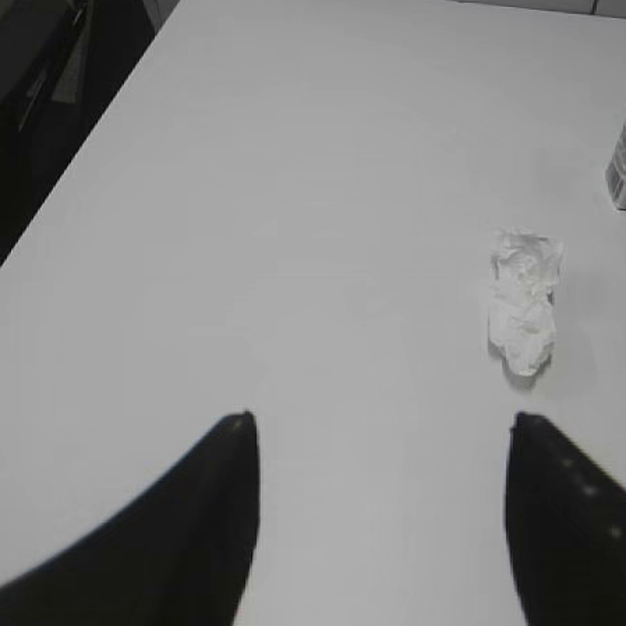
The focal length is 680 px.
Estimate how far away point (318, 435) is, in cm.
35.6
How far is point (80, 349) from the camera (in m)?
0.387
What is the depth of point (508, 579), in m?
0.314
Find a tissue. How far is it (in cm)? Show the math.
Location: (526, 255)
Endpoints: (491, 300), (551, 306)
Apparent size = √((551 − 491)² + (306 − 300)²) = 60 px
Real size ≈ 3.3 cm
Depth = focal length × real size / apparent size = 680 × 3.3 / 60 = 37.4 cm
